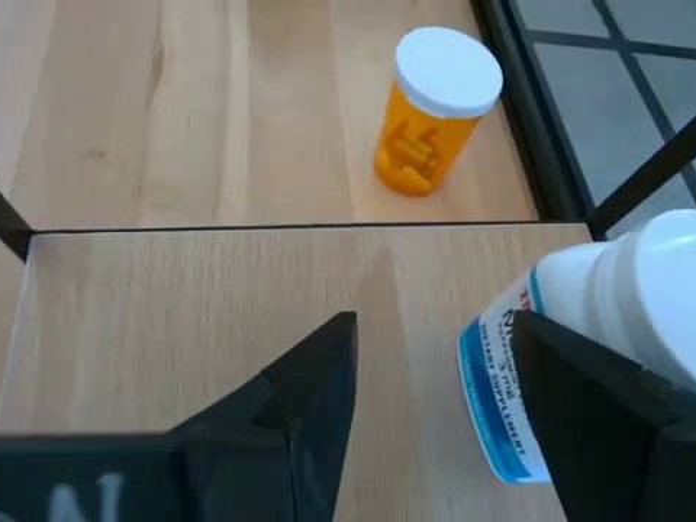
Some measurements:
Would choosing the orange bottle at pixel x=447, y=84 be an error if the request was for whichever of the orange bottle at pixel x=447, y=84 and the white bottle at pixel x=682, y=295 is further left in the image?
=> No
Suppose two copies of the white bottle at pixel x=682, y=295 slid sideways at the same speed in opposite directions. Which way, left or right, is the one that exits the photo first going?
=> Right
